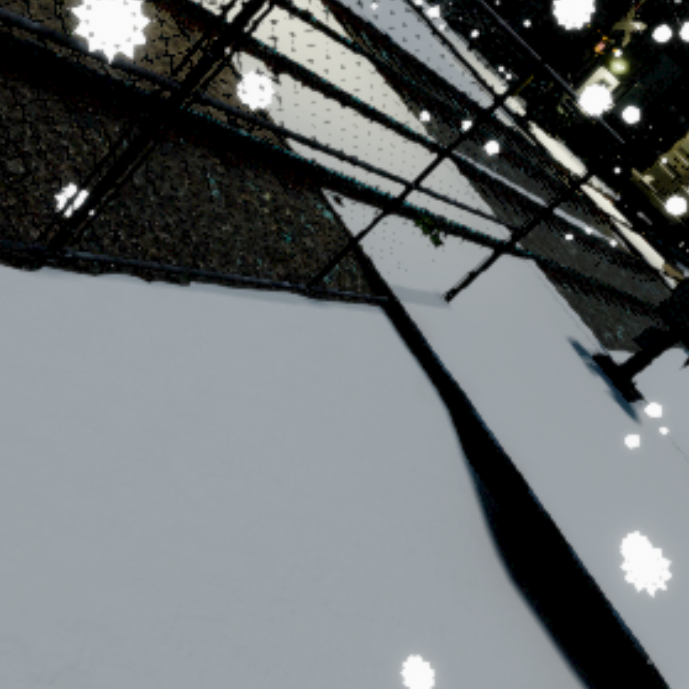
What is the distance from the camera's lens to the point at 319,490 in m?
4.10

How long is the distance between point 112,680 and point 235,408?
1.48 m

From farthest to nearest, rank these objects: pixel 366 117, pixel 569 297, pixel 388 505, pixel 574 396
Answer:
pixel 569 297 > pixel 366 117 > pixel 574 396 > pixel 388 505

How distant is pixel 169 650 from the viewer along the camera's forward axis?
2879mm

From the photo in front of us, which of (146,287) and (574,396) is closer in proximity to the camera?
(146,287)

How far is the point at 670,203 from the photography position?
718cm

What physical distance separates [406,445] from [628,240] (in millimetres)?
22235

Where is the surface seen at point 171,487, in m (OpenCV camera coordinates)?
(-0.71, 0.57, 3.27)

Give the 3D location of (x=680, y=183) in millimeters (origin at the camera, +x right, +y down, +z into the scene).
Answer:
(13000, -6343, 30590)

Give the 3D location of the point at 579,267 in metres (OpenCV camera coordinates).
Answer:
(4.42, -1.51, 15.04)

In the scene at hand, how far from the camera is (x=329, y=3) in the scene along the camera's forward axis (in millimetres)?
14058

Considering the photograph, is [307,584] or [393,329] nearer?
[307,584]

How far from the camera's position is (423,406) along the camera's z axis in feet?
18.5

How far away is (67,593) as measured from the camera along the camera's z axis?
8.79 feet

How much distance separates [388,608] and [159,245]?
2.22 metres

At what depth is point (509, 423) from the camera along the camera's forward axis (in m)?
6.15

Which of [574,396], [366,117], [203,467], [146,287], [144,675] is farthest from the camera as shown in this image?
[366,117]

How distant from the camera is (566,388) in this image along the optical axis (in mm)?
7994

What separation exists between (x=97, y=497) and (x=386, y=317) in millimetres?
3552

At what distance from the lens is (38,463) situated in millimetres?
2829

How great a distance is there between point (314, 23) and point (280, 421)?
344 inches

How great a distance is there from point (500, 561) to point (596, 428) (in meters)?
2.63

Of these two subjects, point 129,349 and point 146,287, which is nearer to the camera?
point 129,349
